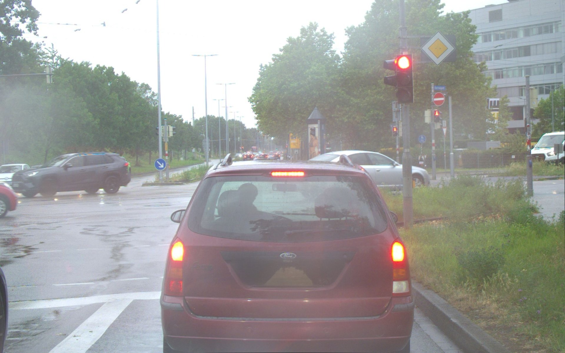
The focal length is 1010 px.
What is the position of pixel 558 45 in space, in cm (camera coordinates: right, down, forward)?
(193, -88, 700)

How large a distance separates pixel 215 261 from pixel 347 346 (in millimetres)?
944

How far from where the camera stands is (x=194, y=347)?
606cm

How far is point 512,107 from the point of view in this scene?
7.17 meters

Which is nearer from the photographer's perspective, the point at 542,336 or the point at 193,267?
the point at 193,267

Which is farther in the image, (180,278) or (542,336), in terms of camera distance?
(542,336)

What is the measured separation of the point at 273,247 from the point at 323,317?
0.51 m

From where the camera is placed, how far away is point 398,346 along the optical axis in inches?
239

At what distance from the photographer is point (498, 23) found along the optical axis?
713 cm

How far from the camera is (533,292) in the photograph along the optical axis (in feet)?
29.3

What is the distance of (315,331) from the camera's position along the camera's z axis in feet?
19.8

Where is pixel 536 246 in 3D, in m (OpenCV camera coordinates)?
(3.05, 0.87, 12.00)

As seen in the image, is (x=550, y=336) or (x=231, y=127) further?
(x=550, y=336)

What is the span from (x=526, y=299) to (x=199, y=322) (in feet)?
12.8

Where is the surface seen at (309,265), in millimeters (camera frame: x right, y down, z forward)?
(173, 554, 6042)

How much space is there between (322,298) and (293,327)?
25 cm

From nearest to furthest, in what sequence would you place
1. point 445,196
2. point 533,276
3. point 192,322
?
1. point 192,322
2. point 533,276
3. point 445,196

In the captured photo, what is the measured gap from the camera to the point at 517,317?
8.38 meters

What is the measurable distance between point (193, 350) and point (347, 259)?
108 centimetres

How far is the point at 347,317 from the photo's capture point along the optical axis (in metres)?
6.04

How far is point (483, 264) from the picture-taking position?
9.60 m

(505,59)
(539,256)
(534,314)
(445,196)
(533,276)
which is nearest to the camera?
(505,59)

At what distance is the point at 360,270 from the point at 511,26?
2.25m
